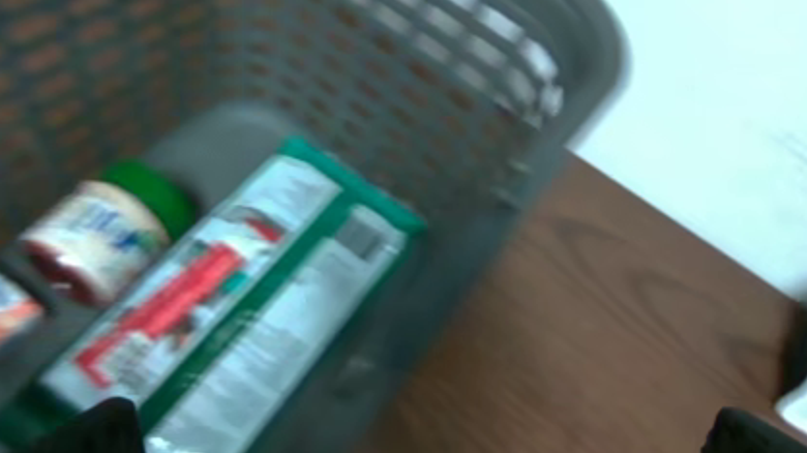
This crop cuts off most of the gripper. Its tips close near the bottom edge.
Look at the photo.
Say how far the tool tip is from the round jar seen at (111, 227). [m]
0.365 metres
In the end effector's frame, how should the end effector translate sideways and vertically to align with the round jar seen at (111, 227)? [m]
left 0.204 metres, down 0.108 metres
